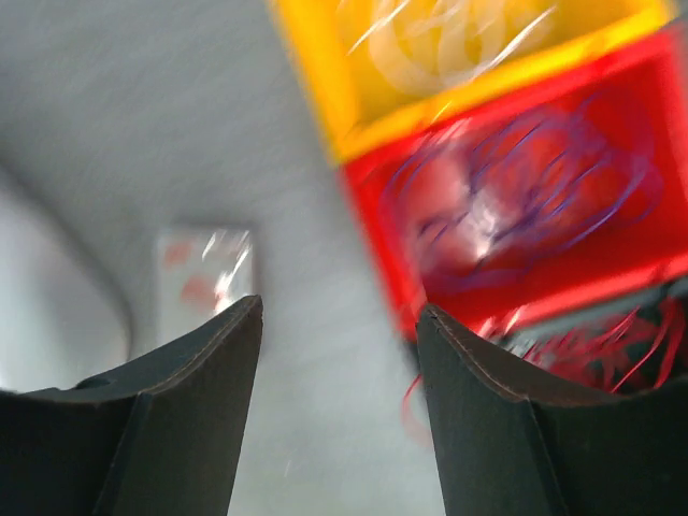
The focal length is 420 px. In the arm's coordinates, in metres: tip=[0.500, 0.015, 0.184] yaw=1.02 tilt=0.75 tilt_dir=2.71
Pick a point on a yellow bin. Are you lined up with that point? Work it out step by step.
Yellow bin: at (378, 81)
Going straight down, the gripper lands at: (366, 253)
Offset right in the image ~ 0.008 m
Offset up in the image ~ 0.121 m
Image right, in the arm's axes = (cos(yaw), sin(yaw)) = (cos(1.02), sin(1.02)) = (0.523, 0.852)
Image up, in the arm's axes = (-sin(yaw), cos(yaw)) = (-0.852, 0.523)
Move = offset right * image right + offset up * image up = 0.008 * (0.523, 0.852) + 0.121 * (-0.852, 0.523) = (-0.099, 0.070) m
Target = tip + move = (0.500, 0.015) + (-0.099, 0.070) = (0.401, 0.085) m
Distance to move = sqrt((-0.099)**2 + 0.070**2) = 0.121 m
Lined up (within 0.02 m)? 0.121 >= 0.02, so no
